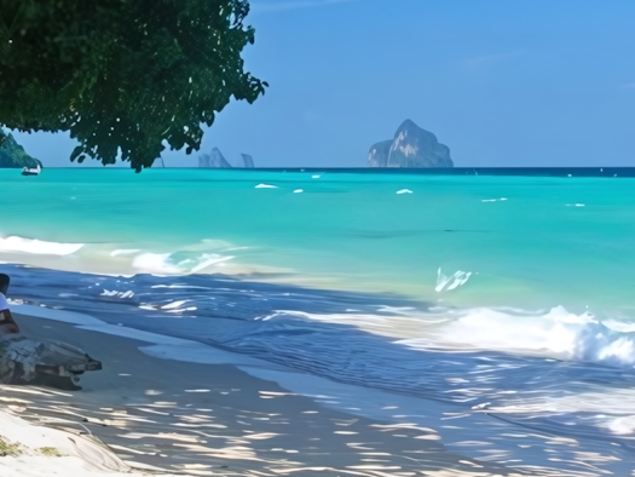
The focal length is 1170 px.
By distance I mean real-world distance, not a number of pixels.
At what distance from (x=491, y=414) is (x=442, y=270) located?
640 inches

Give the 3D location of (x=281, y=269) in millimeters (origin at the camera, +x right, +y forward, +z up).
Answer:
(-806, 27967, -711)

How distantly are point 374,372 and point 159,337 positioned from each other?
3.42 m

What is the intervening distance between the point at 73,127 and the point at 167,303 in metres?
5.83

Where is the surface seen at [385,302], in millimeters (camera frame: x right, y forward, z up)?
(1263, 21524, -1156)

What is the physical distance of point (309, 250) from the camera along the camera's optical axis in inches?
1321

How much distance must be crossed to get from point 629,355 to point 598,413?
3959 millimetres

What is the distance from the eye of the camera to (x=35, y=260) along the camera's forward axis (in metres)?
29.9

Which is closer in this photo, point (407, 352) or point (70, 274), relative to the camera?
point (407, 352)

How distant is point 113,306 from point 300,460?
11.6 metres

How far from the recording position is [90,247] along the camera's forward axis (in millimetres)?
34415

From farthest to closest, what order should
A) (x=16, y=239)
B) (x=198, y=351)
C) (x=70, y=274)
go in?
1. (x=16, y=239)
2. (x=70, y=274)
3. (x=198, y=351)

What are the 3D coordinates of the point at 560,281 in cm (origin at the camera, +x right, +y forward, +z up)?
(521, 2476, -93)

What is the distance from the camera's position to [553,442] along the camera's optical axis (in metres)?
9.77

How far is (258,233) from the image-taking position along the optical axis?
134 ft

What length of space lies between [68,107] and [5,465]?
283 inches

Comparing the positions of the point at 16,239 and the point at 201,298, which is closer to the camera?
the point at 201,298

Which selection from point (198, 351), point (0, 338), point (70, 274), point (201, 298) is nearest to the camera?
point (0, 338)

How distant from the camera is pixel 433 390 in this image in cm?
1225

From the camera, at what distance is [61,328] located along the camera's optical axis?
50.2ft

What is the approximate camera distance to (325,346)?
15165 millimetres

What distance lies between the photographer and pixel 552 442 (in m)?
9.76
